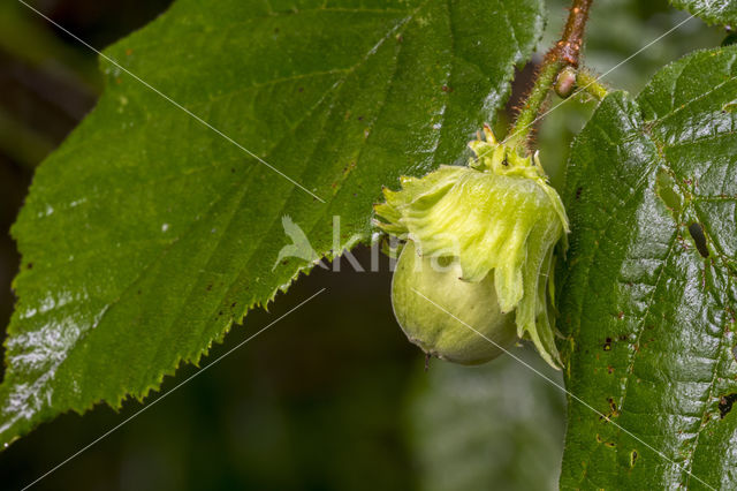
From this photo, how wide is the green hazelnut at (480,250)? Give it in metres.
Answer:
0.019
